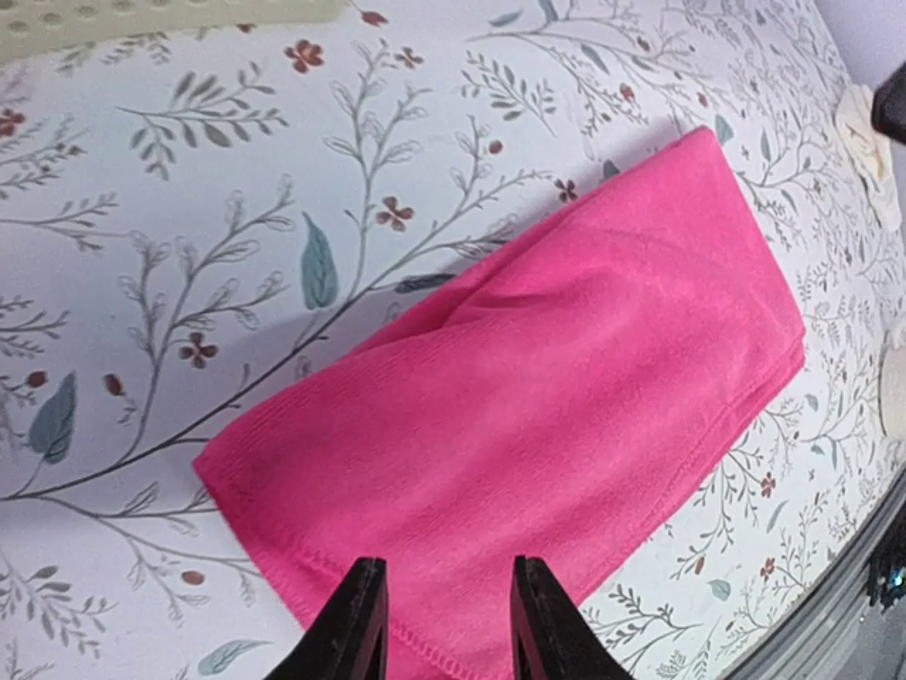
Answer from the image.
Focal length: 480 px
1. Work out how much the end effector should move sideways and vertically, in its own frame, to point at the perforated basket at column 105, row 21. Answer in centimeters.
The in-plane displacement from the gripper axis to the perforated basket at column 105, row 21 amounts to 13.2 centimeters left and 14.1 centimeters up.
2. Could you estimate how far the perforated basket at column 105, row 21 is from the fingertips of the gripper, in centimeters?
The gap between the jaw tips and the perforated basket at column 105, row 21 is about 21.8 centimeters.
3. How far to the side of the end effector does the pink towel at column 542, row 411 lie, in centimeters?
Measured sideways from the fingers, the position of the pink towel at column 542, row 411 is 3.4 centimeters right.
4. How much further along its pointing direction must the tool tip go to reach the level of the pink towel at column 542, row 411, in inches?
The pink towel at column 542, row 411 lies ahead of the gripper tips, along the gripper axis, by 3.3 inches.
